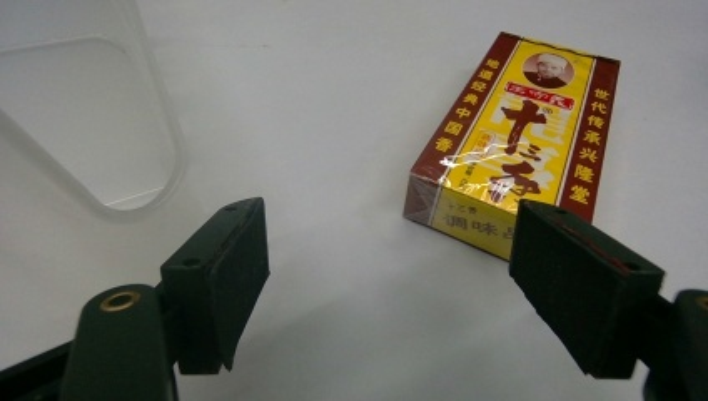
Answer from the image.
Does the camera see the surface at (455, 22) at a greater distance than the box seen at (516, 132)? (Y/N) Y.
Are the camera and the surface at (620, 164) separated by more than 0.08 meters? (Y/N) Y.
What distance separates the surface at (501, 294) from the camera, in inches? 4.8 inches.
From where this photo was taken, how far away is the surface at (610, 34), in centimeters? 23.8 centimeters.
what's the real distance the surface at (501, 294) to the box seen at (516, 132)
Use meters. 0.061 meters.
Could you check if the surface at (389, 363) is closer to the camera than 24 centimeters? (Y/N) Y.
